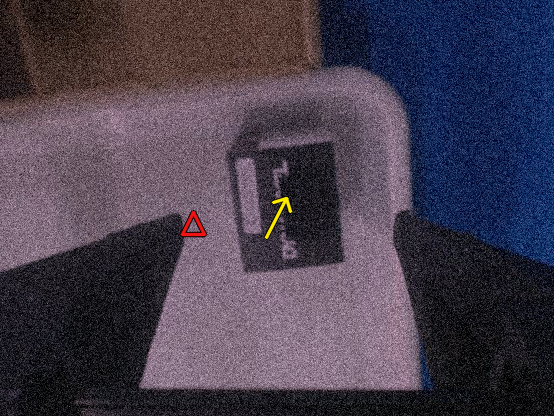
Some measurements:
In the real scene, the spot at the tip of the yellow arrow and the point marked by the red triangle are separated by 0.081 meters, point to point.
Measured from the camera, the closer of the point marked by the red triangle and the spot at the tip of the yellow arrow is the spot at the tip of the yellow arrow.
